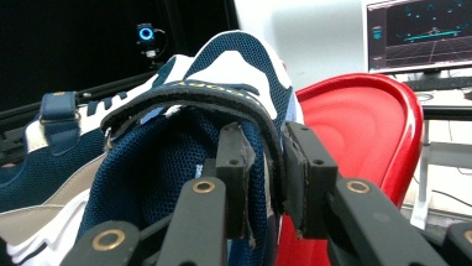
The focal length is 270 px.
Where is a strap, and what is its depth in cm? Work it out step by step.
Location: (59, 114)
Opposite edges: (56, 93), (63, 152)
Size in pixels = sqrt((63 - 56)^2 + (152 - 93)^2) = 59 px
Physical size ≈ 4.1 cm
Distance from the camera = focal length * physical size / size in pixels = 270 * 4.1 / 59 = 18.8 cm
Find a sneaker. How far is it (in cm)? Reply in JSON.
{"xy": [33, 192], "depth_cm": 18.4}
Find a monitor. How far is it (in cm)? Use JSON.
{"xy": [434, 32], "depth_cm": 123.7}
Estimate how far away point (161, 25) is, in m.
1.356
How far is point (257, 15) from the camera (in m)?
1.582
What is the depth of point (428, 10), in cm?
121.3
